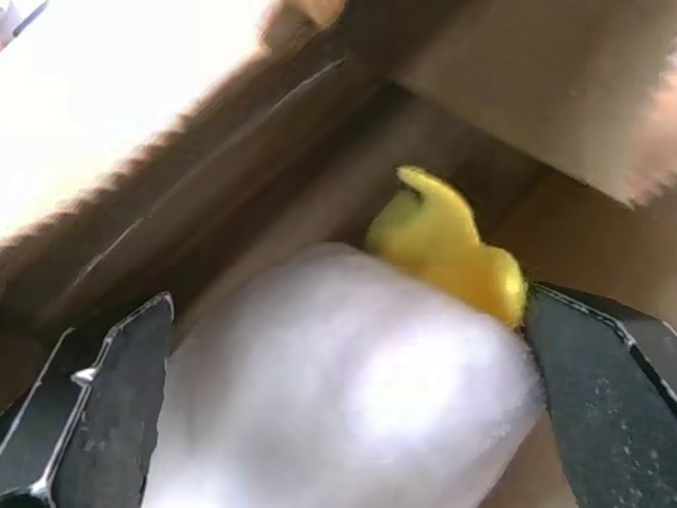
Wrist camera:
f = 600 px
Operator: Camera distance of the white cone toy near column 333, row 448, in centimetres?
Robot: 8.7 centimetres
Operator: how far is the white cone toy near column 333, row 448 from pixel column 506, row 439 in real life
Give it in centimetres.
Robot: 2.6 centimetres
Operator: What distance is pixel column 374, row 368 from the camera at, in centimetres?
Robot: 9.0 centimetres
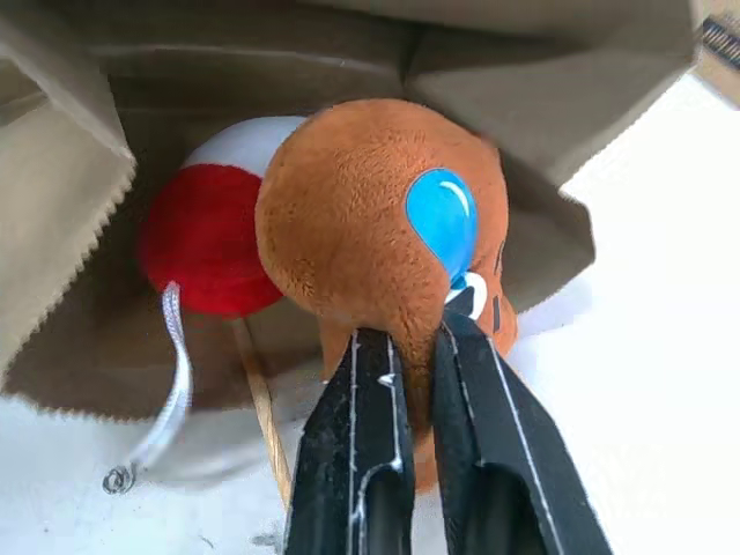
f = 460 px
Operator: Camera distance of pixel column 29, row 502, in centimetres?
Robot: 11.3 centimetres
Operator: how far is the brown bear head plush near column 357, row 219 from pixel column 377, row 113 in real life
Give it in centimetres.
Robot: 2.8 centimetres
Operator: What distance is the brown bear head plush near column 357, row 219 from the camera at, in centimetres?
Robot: 8.6 centimetres
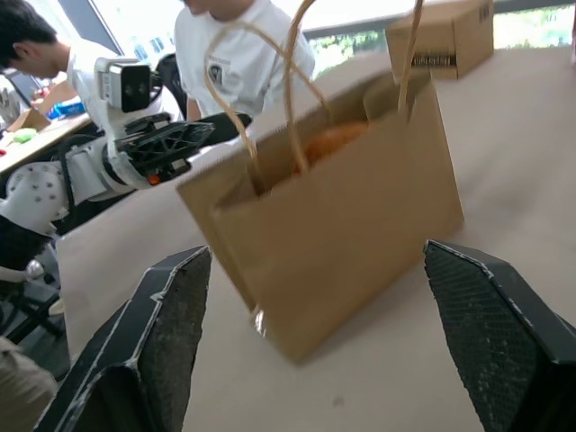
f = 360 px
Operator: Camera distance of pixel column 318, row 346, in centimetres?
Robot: 27.6 centimetres
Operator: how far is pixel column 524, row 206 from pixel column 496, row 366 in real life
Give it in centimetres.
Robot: 29.7 centimetres
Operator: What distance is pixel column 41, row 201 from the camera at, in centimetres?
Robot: 35.0 centimetres
